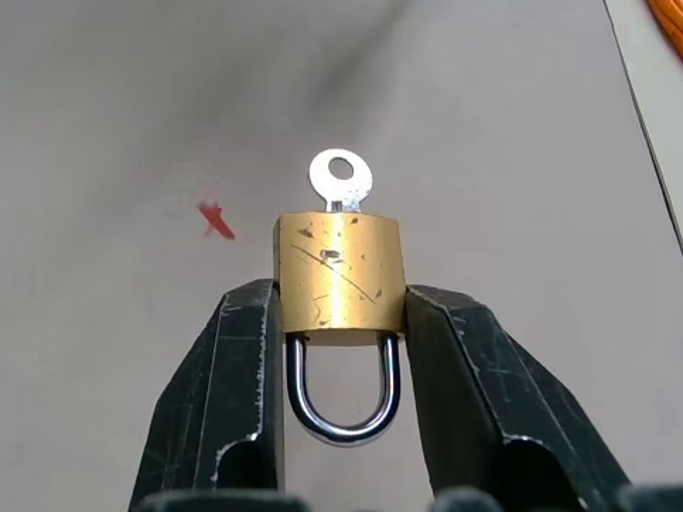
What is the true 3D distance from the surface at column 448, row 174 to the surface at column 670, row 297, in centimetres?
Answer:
11.7
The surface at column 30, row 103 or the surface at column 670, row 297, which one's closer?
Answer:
surface at column 30, row 103
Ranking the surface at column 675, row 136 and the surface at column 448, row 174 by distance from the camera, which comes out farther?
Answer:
surface at column 675, row 136
